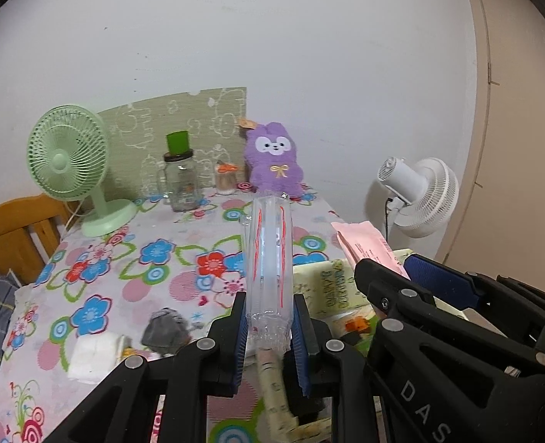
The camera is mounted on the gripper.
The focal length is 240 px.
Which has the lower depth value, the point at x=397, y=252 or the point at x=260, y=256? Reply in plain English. Comparing how far the point at x=397, y=252 and the point at x=260, y=256 are from the camera, the nearer is the point at x=260, y=256.
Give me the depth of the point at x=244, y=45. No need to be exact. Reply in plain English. Along the camera's viewing axis, the point at x=244, y=45 is 505 millimetres out.
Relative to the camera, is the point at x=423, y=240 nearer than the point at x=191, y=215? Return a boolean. false
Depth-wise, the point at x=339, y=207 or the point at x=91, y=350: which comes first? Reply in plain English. Depth-wise, of the point at x=339, y=207 and the point at x=91, y=350, the nearer is the point at x=91, y=350.
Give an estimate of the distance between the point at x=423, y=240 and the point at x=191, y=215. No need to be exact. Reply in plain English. The segment joining the point at x=423, y=240 and the point at x=191, y=215 has a length of 1132 millimetres.
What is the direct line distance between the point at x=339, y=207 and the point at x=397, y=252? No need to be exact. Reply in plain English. The point at x=339, y=207 and the point at x=397, y=252 are 605 millimetres apart.
